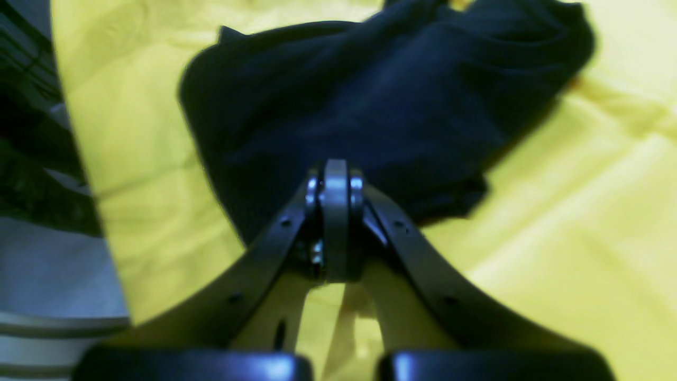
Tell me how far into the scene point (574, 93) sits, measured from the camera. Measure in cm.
Estimated at 23.6 centimeters.
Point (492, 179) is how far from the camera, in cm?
That's 22.4 centimeters.
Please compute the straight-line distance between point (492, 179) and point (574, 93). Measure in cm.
Roughly 10.4 centimeters.
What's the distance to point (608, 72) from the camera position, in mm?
Depth: 239 millimeters.
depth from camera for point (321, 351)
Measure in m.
Close to 0.202 meters.
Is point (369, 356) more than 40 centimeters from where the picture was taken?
no
